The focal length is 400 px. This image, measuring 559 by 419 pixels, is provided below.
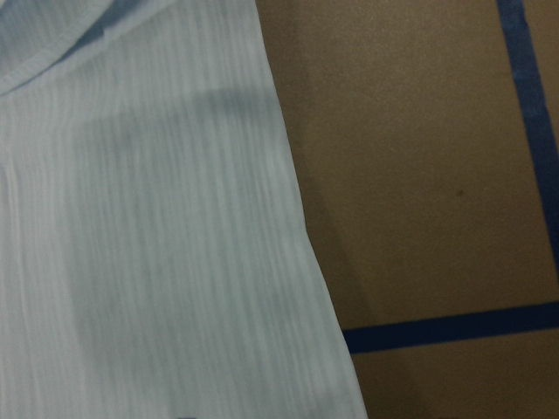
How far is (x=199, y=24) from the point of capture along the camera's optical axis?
6.91 inches

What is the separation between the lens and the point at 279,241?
167mm

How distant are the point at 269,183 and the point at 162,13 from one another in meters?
0.090

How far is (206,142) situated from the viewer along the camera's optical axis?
171mm

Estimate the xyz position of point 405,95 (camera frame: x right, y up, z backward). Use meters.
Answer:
(0.052, 0.047, -0.167)

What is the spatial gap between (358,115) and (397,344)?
94 millimetres

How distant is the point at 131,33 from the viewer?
18.2cm

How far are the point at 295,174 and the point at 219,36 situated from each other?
6.9 centimetres

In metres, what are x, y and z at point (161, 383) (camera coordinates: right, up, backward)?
(-0.050, -0.073, -0.167)

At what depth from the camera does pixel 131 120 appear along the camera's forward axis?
0.177 metres

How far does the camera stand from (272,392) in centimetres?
16.0

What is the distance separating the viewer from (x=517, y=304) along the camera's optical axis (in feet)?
0.505

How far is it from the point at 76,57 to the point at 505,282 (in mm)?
209

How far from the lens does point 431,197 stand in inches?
6.38

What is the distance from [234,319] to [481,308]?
0.097 meters

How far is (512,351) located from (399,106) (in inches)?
4.14

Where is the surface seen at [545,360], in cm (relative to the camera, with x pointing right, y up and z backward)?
(10.0, -5.7, -15.1)

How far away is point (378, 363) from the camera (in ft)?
0.524
